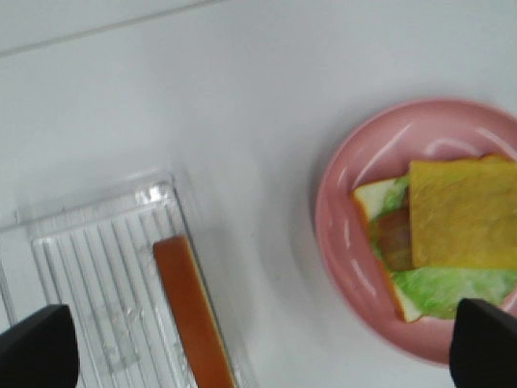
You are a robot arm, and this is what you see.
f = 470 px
remaining stroke from the fingertips to the plate at pixel (427, 129) ... 28.4cm.
required lateral move for the plate at pixel (427, 129) ... Right.
tool tip to the yellow cheese square at pixel (471, 207) along axis ... 22.6cm.
the yellow cheese square at pixel (471, 207) left/right from fingers ... Right by 15.5cm.
